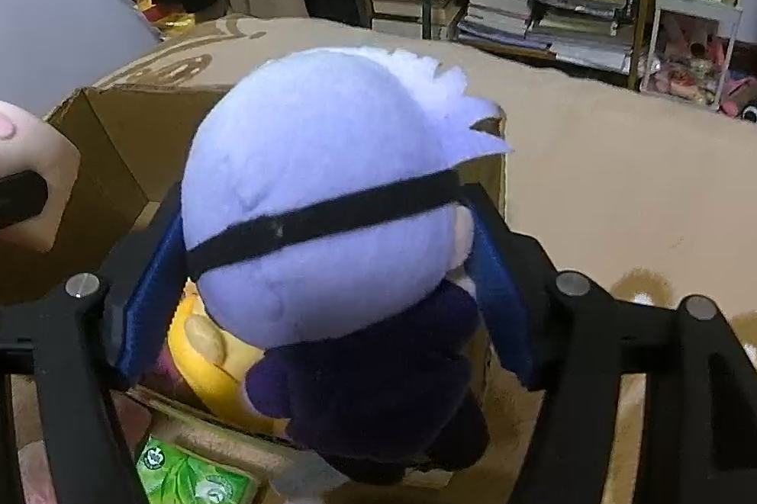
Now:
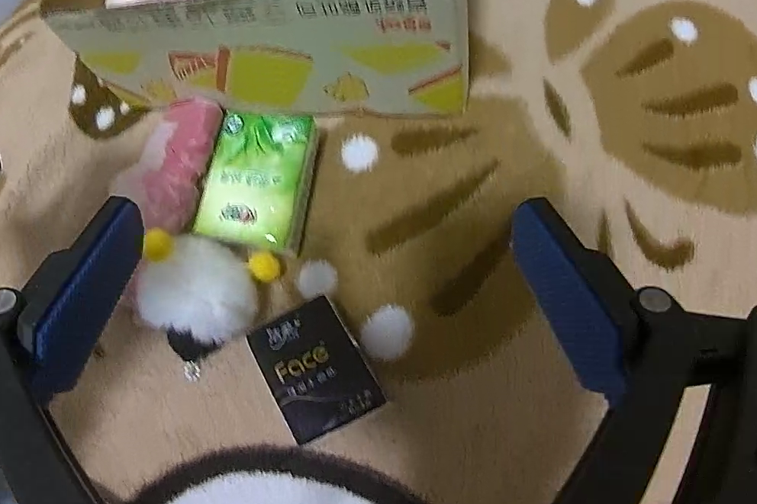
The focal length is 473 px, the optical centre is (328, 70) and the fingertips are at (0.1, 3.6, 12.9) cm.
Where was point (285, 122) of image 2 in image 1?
[214, 478]
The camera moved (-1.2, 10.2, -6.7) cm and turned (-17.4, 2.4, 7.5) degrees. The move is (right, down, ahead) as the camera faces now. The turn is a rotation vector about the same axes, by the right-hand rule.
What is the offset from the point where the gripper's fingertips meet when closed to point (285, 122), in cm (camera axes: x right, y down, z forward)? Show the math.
In image 1: (214, 478)
Lens distortion: too large to triangulate
Estimated depth ≈ 25.1 cm
Right of the camera = (x - centre x) · depth / focal length = (285 - 328) · 25.1 / 473 = -2.3 cm
Down from the camera = (y - centre y) · depth / focal length = (122 - 70) · 25.1 / 473 = 2.8 cm
Offset = (right, down, depth) - fingertips = (-2.3, 2.8, 25.1) - (0.1, 3.6, 12.9) = (-2.4, -0.8, 12.2) cm
Would closing now pinch that exact spot? no
